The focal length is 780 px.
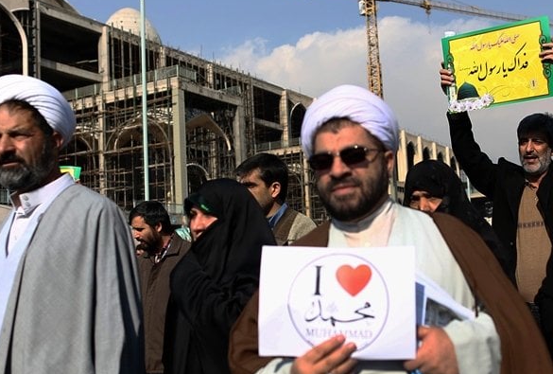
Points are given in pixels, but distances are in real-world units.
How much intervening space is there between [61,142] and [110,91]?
3702 cm

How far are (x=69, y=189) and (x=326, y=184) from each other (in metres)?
1.01

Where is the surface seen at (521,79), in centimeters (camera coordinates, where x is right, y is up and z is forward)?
(157, 69, 492)

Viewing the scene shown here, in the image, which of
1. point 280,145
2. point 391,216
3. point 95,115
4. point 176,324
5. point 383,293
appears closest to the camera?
point 383,293

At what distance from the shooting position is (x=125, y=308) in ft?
8.79

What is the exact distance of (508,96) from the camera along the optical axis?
5.00 m

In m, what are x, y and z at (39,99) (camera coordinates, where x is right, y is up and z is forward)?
(-0.84, 0.31, 2.79)

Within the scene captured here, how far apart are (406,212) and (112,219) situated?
105 centimetres

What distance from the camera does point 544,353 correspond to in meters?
2.07

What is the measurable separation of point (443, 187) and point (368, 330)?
9.87 feet

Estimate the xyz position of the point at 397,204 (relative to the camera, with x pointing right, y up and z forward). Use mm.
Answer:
(371, -55, 2366)

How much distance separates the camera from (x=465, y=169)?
5563 mm

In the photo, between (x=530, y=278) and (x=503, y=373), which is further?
(x=530, y=278)

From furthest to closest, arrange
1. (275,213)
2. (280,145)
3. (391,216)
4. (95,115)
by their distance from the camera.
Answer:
(280,145)
(95,115)
(275,213)
(391,216)

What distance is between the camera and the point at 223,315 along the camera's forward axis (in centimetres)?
369

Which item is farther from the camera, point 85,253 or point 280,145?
point 280,145

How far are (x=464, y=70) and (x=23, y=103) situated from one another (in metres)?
3.41

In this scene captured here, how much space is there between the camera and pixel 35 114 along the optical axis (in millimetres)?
2807

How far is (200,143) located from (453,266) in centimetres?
4014

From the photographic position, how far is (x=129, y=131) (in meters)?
38.8

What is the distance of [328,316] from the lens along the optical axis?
2.00 metres

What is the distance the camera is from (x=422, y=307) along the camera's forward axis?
6.77 feet

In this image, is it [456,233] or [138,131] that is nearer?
[456,233]
